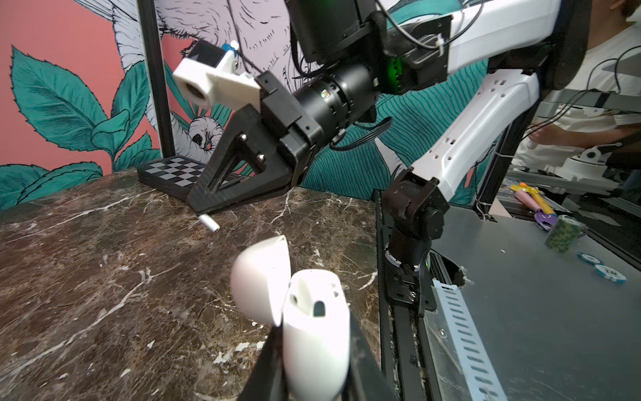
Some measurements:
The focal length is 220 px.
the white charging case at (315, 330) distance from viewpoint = 0.06m.
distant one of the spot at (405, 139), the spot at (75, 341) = The spot at (405, 139).
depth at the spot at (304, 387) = 0.06m.
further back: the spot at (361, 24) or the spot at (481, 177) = The spot at (481, 177).
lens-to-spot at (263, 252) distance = 0.08m.
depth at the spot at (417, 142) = 0.62m.
